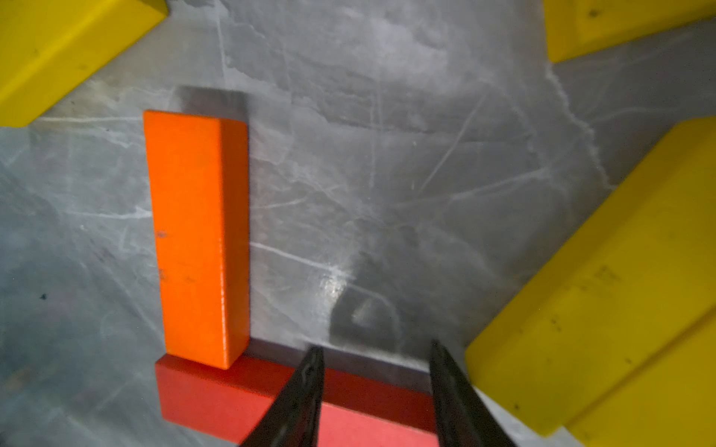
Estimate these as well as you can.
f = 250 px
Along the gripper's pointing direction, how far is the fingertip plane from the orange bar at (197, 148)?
around 0.8 inches

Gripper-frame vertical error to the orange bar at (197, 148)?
2.8 inches up

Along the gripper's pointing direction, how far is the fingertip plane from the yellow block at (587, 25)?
around 0.3 inches

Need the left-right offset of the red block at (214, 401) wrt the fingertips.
2.5 inches left

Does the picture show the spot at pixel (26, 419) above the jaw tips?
no

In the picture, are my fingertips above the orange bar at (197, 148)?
no

